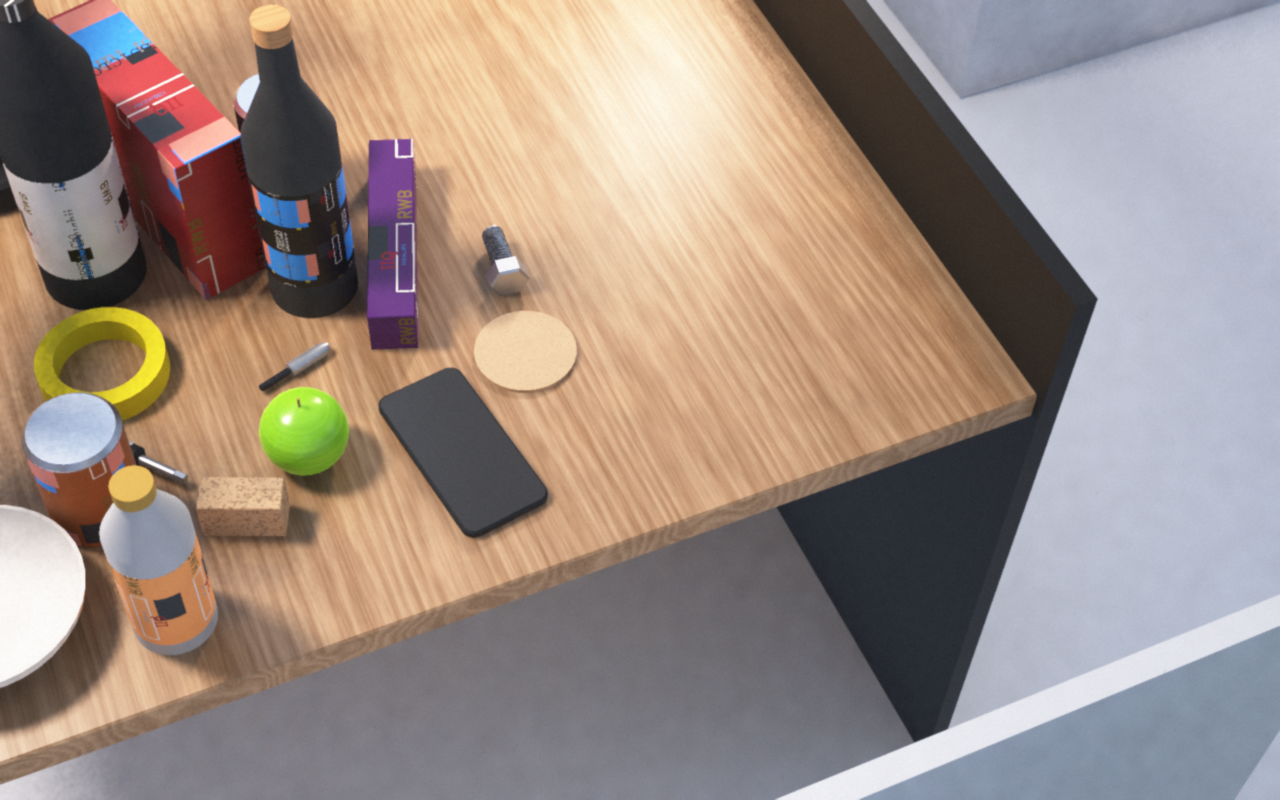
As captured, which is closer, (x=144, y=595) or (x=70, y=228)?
(x=144, y=595)

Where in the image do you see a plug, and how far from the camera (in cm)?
(298, 364), 153.2 cm

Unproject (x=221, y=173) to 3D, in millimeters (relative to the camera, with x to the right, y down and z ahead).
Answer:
(-342, -185, 1498)

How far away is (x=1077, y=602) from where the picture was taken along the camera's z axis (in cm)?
219.8

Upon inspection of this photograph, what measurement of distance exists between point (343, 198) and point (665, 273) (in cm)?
29.6

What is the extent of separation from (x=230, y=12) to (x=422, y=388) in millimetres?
525

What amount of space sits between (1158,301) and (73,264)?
152.6 centimetres

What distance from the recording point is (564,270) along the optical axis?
1620mm

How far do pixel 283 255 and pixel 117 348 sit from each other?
16.9cm

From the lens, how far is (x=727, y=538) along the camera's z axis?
2239 mm

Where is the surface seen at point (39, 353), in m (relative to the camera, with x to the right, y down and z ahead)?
(-0.497, -0.038, 1.515)

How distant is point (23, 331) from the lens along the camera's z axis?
1559mm

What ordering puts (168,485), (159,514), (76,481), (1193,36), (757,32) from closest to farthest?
(159,514)
(76,481)
(168,485)
(757,32)
(1193,36)

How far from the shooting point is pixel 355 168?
168.9 centimetres

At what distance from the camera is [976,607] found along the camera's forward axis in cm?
180.6

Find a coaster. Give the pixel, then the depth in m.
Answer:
(525,351), 1.557 m

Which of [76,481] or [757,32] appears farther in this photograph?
[757,32]

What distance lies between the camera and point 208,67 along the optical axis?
1.766 meters

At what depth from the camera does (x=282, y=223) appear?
1.485 m
